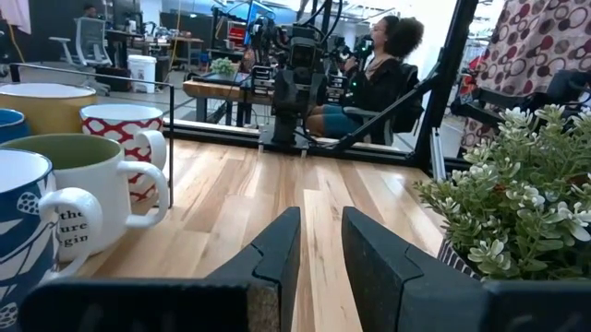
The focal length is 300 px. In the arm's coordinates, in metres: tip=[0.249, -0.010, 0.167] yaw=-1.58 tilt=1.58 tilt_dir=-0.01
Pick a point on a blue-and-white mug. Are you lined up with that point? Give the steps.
Blue-and-white mug: pixel (31, 198)
Spot straight below the gripper: below the image
Gap right in the image ~ -0.163 m
Gap up in the image ~ 0.061 m
Image right, in the arm's axes = (cos(yaw), sin(yaw)) = (cos(-1.58), sin(-1.58)) = (-0.009, -1.000)
Image up, in the arm's axes = (-sin(yaw), cos(yaw)) = (1.000, -0.009)
Move = gap right * image right + gap up * image up = -0.163 * (-0.009, -1.000) + 0.061 * (1.000, -0.009) = (0.062, 0.162) m
Target = tip + move = (0.249, -0.010) + (0.062, 0.162) = (0.311, 0.152) m
Distance to move = sqrt(0.062**2 + 0.162**2) = 0.173 m
Lined up (within 0.02 m)? 0.173 >= 0.02, so no
